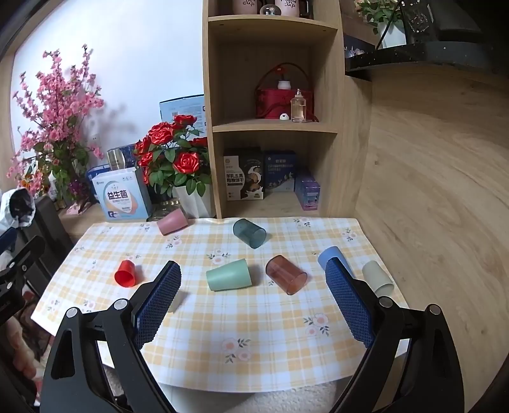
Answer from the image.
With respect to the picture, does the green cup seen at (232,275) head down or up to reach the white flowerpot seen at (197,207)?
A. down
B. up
B.
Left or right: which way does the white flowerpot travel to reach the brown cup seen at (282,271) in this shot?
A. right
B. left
A.
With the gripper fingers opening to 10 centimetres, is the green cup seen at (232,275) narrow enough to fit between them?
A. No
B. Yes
B.
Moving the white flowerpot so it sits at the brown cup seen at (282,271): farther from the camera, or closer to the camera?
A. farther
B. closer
B.
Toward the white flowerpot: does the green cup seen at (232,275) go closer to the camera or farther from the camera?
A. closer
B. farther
B.
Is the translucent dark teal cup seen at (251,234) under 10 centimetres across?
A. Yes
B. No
A.
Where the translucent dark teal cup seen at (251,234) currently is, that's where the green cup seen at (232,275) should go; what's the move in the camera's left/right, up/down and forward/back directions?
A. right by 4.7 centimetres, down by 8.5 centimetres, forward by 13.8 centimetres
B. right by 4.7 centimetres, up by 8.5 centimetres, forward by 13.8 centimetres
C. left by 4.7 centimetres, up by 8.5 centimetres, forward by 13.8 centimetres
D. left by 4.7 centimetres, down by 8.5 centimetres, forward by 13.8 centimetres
B.
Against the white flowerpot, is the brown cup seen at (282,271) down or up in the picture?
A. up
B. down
B.
